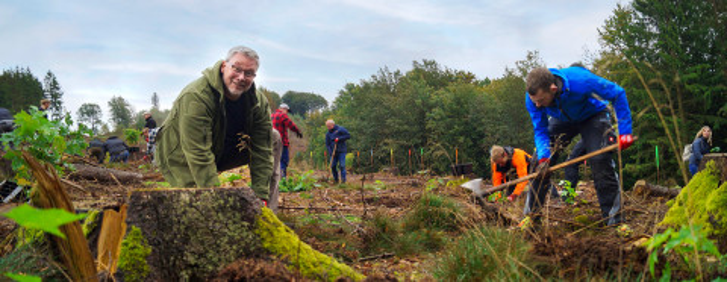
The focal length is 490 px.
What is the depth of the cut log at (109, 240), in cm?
222.3
